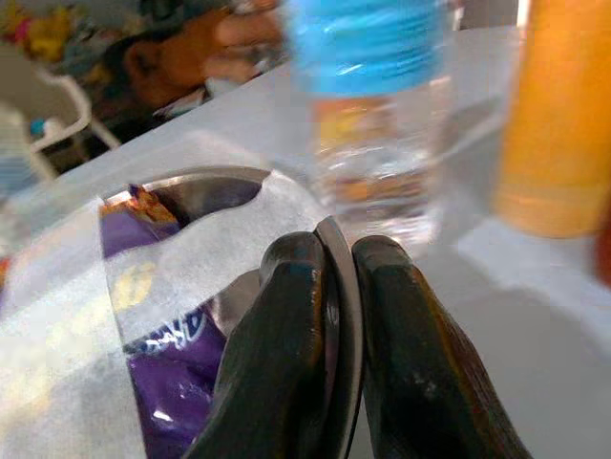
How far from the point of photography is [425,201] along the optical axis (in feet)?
0.60

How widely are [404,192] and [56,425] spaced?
0.15m

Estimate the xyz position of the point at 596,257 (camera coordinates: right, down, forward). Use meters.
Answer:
(0.140, 0.016, 0.187)

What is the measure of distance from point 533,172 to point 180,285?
7.00 inches

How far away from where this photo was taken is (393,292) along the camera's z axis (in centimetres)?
7.0

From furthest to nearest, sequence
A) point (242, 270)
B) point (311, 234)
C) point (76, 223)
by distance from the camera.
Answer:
point (76, 223) > point (242, 270) > point (311, 234)

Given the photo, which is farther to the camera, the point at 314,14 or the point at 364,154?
the point at 364,154

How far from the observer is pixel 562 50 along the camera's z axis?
16.3 cm

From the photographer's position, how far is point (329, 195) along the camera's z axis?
203 millimetres

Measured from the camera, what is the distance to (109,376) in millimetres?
114

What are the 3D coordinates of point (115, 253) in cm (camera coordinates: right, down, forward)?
(-6.8, 1.0, 13.6)

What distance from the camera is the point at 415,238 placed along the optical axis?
0.20 meters

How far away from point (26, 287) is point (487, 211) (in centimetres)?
23.1

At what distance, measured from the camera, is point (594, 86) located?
0.16 m

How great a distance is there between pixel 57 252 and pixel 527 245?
21.8cm

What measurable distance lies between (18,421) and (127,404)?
3.0 cm

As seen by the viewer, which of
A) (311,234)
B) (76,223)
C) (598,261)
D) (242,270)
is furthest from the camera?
(598,261)

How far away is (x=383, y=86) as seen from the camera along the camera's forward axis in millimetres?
144

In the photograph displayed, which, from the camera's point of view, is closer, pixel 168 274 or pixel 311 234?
pixel 311 234

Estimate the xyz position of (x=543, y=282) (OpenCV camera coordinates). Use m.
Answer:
(0.112, 0.027, 0.182)

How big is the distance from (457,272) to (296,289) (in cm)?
15.2

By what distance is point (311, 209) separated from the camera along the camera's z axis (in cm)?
12.3
